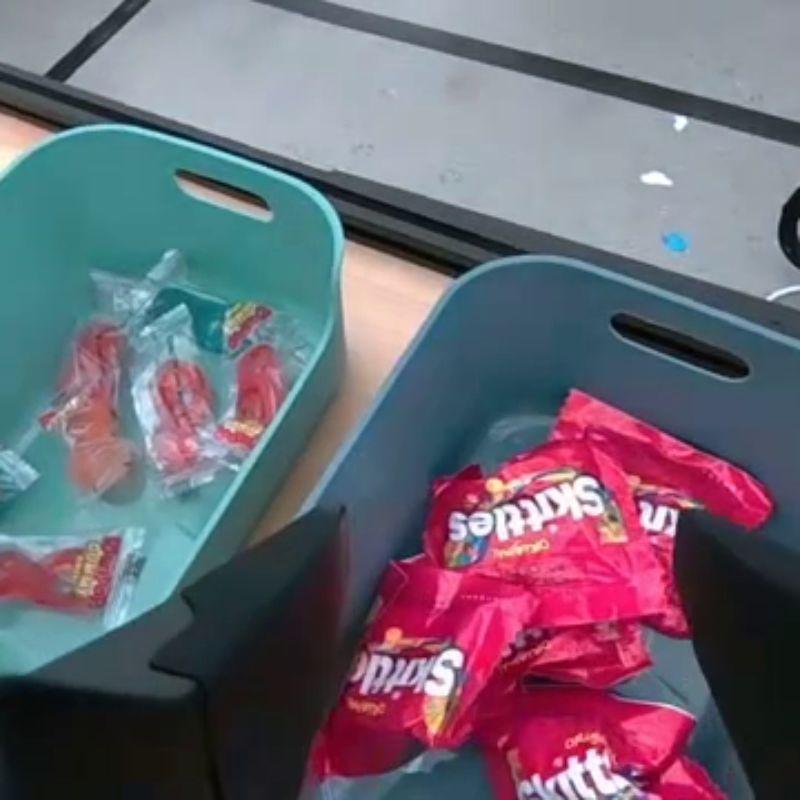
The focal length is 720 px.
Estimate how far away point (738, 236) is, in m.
1.384
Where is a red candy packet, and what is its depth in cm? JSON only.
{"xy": [530, 525], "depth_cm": 23.8}
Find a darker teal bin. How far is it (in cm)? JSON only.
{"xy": [521, 341], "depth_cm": 26.0}
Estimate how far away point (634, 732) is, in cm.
20.8
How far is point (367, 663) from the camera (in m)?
0.230
